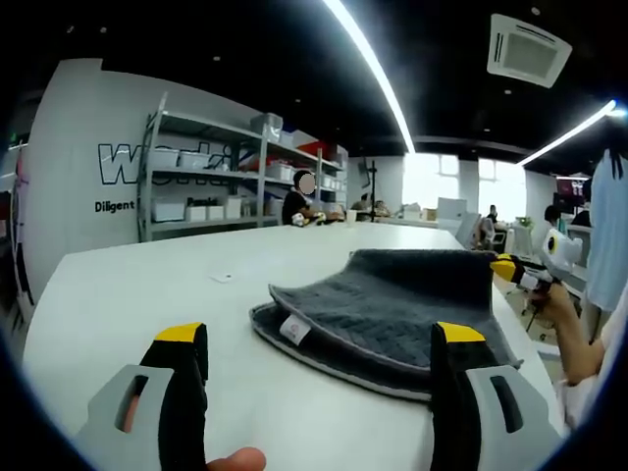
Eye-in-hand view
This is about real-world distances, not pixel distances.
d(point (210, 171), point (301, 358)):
226.6 centimetres
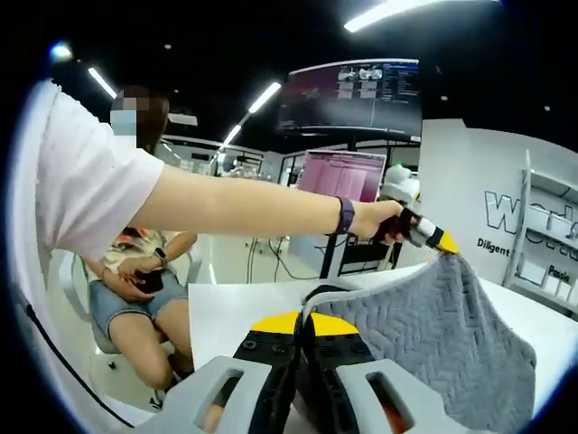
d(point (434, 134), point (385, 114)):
221.0 centimetres
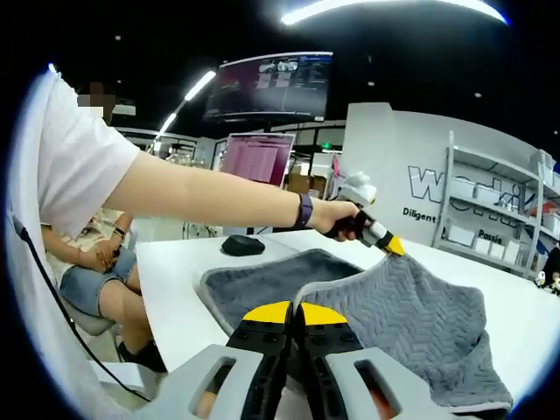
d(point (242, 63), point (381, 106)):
256.0 centimetres
